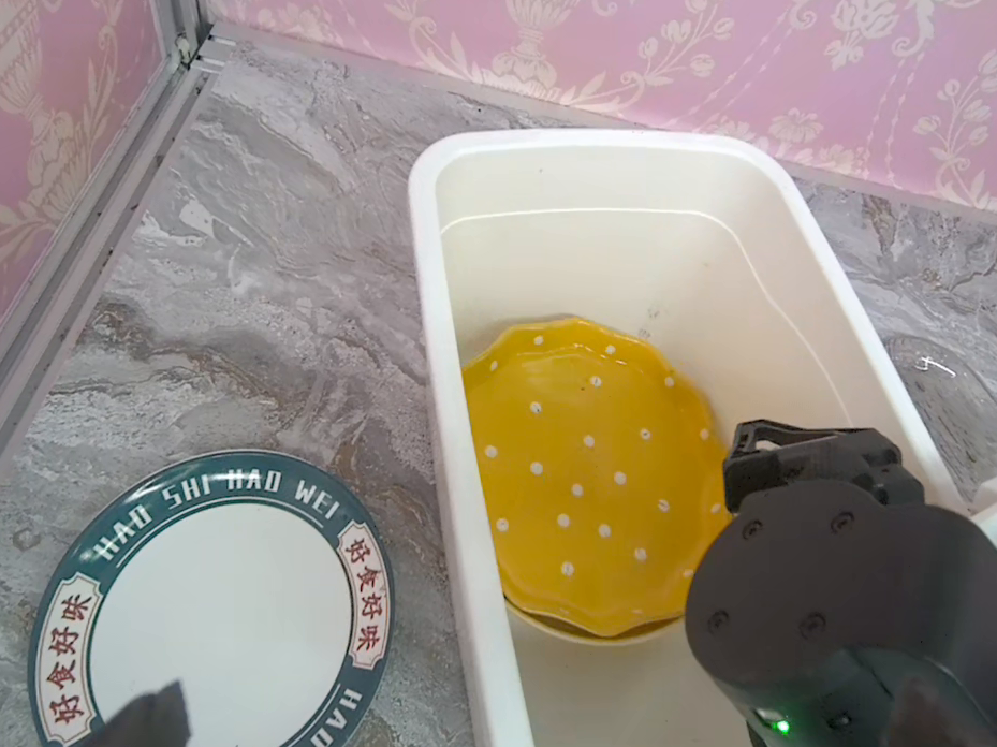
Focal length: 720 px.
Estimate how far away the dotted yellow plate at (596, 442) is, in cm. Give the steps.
Real size ≈ 19.3 cm
Opposite edges: (574, 319), (637, 628)
Size in the image = √((637 − 574)² + (628 − 319)²) = 315 px
Depth = focal length × real size / size in the image = 720 × 19.3 / 315 = 44.1 cm
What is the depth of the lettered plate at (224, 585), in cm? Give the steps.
Real size ≈ 18.1 cm
Opposite edges: (56, 572), (382, 675)
Size in the image = √((382 − 56)² + (675 − 572)²) = 342 px
Depth = focal length × real size / size in the image = 720 × 18.1 / 342 = 38.1 cm
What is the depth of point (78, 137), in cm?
57.5
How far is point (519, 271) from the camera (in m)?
0.463
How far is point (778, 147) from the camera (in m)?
0.751
